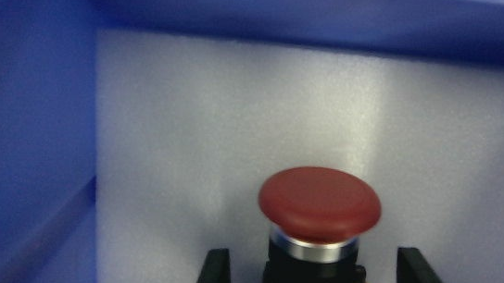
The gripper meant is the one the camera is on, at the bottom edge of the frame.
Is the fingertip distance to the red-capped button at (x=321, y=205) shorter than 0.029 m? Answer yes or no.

no

